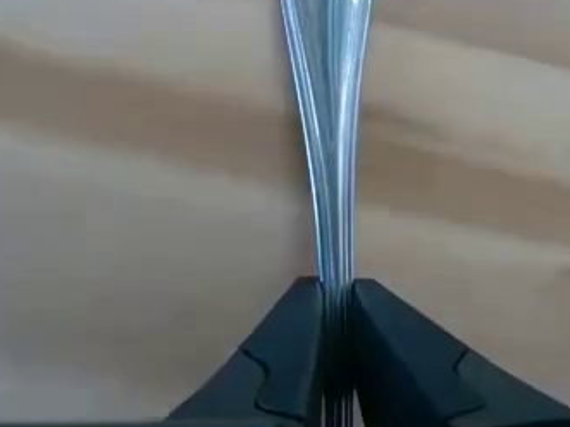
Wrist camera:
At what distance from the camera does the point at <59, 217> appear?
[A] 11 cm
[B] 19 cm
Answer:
A
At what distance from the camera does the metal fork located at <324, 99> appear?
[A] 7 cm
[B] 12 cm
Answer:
B
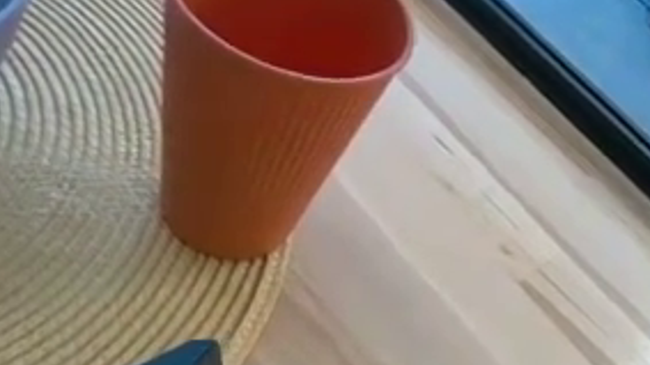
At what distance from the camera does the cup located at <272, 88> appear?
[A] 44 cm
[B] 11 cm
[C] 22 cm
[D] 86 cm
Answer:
C
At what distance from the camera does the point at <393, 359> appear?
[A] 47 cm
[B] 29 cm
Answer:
B
